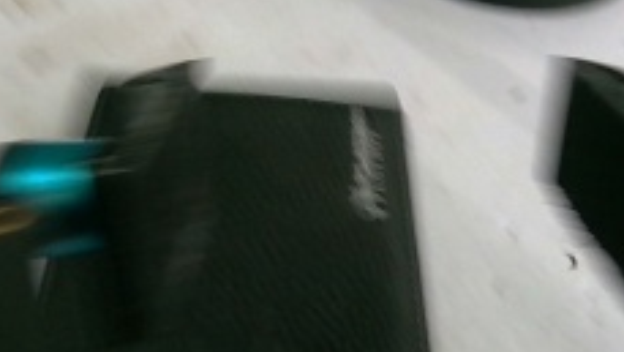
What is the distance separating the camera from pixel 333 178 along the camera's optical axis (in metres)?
0.18

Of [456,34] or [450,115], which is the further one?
[456,34]

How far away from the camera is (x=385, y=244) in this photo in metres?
0.17

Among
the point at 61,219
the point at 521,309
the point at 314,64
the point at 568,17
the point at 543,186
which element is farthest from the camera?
the point at 568,17

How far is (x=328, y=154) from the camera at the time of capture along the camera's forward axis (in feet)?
0.61

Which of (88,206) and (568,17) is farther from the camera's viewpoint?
(568,17)

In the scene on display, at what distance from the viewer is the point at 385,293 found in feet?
0.53

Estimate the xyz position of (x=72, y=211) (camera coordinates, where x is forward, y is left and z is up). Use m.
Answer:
(0.076, 0.030, -0.004)

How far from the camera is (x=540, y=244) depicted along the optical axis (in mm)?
180

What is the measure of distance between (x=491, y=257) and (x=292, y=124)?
7.3cm

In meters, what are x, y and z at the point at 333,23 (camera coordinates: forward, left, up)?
(0.223, -0.008, 0.058)

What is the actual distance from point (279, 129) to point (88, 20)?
0.09 m

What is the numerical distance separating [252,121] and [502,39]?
10.7cm

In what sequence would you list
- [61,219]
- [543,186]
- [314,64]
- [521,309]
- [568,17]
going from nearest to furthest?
[61,219] → [521,309] → [543,186] → [314,64] → [568,17]

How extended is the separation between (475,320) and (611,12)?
157 mm

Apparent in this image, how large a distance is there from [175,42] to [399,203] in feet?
0.32

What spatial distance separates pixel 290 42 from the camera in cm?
21.6

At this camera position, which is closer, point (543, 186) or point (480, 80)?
point (543, 186)

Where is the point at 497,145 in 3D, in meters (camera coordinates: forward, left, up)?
(0.198, -0.063, 0.010)

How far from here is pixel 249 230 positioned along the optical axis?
16.7cm

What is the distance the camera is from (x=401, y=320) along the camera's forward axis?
0.521 feet

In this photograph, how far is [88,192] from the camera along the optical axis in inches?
3.02

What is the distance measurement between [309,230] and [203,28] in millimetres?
92
